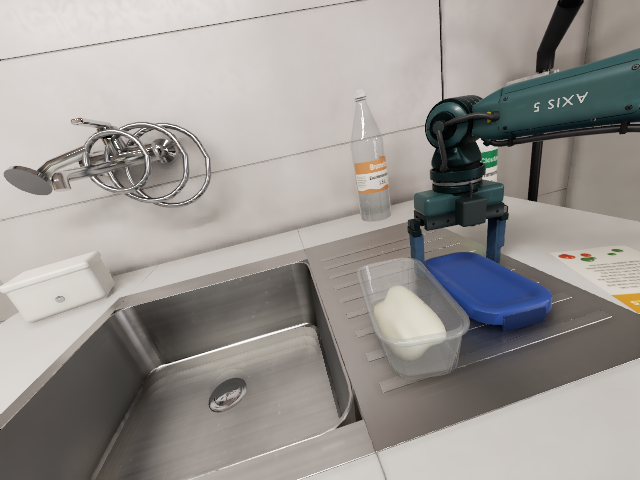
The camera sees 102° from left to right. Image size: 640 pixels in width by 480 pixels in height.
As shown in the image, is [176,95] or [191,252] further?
[191,252]

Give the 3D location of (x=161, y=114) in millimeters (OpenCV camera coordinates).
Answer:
(-397, -315, 648)

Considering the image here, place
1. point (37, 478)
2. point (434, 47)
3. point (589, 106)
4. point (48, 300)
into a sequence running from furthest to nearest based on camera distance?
point (434, 47), point (48, 300), point (37, 478), point (589, 106)

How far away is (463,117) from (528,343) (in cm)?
25.6

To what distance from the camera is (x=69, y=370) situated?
40.9 centimetres

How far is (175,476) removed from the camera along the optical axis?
1.209 ft

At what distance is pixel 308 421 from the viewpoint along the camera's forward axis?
0.402m

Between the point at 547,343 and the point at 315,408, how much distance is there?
331mm

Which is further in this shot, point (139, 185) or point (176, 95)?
point (176, 95)

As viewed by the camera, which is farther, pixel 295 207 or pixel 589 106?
pixel 295 207

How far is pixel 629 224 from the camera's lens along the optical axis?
446 mm

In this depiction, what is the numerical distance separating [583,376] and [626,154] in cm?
94.1

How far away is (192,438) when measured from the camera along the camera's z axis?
415 mm

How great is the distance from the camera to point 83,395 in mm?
418

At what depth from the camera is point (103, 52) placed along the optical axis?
0.590m

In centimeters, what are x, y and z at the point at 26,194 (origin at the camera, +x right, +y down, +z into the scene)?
(-73.8, -11.4, 65.1)

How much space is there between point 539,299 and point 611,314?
0.074 meters

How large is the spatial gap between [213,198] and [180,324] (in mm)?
346

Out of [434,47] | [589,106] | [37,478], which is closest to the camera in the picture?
[589,106]

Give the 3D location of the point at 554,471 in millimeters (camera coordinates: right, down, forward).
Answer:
(161, 159, 178)

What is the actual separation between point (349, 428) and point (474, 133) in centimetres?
34.4

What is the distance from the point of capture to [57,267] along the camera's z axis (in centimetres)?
57.0

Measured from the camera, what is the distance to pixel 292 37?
0.646 meters
